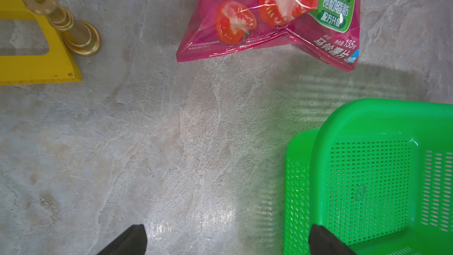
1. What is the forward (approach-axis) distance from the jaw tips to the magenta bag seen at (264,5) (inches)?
Roughly 4.5 inches.
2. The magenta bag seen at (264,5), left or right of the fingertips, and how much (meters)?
Right by 0.030 meters.
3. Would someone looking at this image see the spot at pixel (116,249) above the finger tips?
No.
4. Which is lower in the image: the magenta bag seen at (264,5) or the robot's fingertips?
The robot's fingertips.
